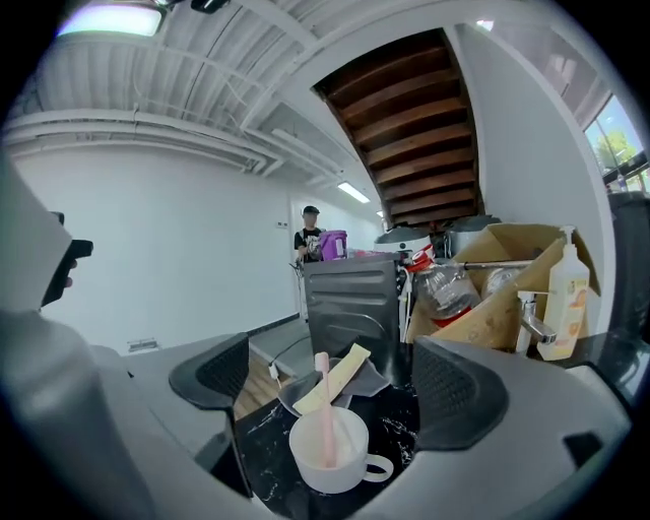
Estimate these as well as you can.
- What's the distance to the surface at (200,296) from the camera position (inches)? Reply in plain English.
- From the viewpoint of this photo, the surface at (200,296) is 54 in away.
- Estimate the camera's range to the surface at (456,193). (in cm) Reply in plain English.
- The z-distance from the camera to the surface at (456,193) is 149 cm.
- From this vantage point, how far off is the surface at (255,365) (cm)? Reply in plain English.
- Along the camera's viewing axis, the surface at (255,365) is 126 cm out.
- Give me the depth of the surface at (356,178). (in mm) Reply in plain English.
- The surface at (356,178) sits 2784 mm from the camera.
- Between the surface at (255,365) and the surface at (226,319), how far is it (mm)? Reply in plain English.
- The 3D distance between the surface at (226,319) and the surface at (255,365) comes to 653 mm.
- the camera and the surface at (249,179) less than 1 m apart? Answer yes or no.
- No.
